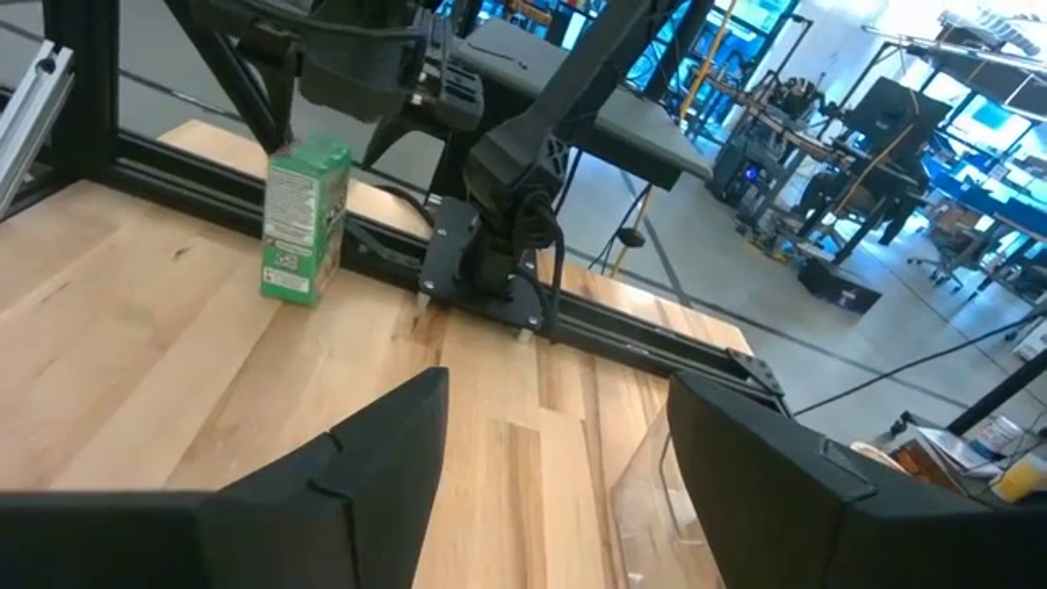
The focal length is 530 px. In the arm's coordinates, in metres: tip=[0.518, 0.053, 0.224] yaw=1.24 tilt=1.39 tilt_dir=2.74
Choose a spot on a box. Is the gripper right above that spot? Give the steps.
Box: at (311, 166)
Spot straight below the gripper: below the picture
Offset right in the picture ≈ -0.131 m
Offset up in the picture ≈ 0.286 m
Picture right, in the arm's axes = (cos(yaw), sin(yaw)) = (cos(1.24), sin(1.24)) = (0.325, 0.946)
Picture up, in the arm's axes = (-sin(yaw), cos(yaw)) = (-0.946, 0.325)
Move = offset right * picture right + offset up * picture up = -0.131 * (0.325, 0.946) + 0.286 * (-0.946, 0.325) = (-0.313, -0.031) m
Target = tip + move = (0.518, 0.053) + (-0.313, -0.031) = (0.205, 0.022) m
Length of the move = sqrt((-0.313)^2 + (-0.031)^2) = 0.315 m
Lined up (within 0.02 m)? 0.315 >= 0.02, so no
